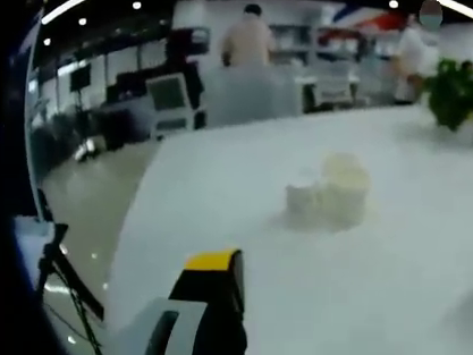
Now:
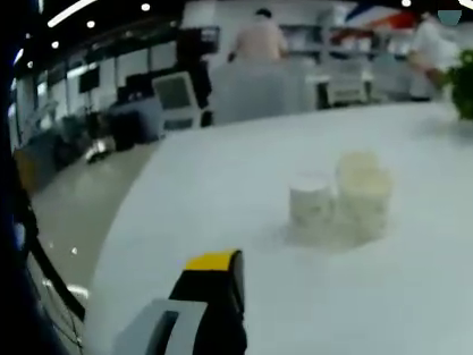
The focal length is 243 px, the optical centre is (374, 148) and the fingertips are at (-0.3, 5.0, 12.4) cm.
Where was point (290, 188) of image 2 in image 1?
[286, 186]
